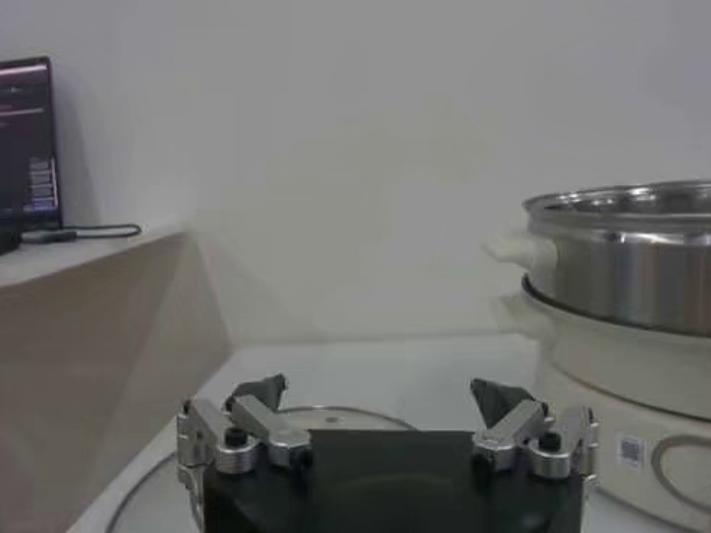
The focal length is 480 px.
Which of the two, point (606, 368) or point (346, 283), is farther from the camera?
point (346, 283)

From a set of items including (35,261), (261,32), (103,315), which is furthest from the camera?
(103,315)

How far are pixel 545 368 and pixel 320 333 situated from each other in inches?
16.48

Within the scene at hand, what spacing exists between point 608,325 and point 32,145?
0.82 m

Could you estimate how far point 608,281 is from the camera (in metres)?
0.31

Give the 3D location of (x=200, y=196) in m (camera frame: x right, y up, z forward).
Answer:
(-0.243, 0.110, 0.751)

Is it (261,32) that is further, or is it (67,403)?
(67,403)

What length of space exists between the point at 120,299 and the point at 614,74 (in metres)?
0.83

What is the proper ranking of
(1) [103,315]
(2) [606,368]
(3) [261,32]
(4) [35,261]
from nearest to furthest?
(2) [606,368]
(4) [35,261]
(3) [261,32]
(1) [103,315]

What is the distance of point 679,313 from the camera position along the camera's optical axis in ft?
0.93

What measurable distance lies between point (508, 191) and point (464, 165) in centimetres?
7.4

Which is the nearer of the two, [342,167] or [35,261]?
[35,261]

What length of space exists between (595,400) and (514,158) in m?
0.41

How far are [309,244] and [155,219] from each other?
256 mm

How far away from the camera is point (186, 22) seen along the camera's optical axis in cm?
70.4

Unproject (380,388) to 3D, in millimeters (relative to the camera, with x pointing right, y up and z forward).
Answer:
(30, -150, 585)

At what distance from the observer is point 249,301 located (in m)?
0.78

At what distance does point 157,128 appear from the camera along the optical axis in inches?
29.17

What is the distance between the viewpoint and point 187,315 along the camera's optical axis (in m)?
0.80

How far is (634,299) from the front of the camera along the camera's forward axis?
0.30 meters

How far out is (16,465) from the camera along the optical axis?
91.2 cm

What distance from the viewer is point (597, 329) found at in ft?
1.07

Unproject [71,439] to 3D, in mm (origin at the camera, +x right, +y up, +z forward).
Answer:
(-529, -322, 885)
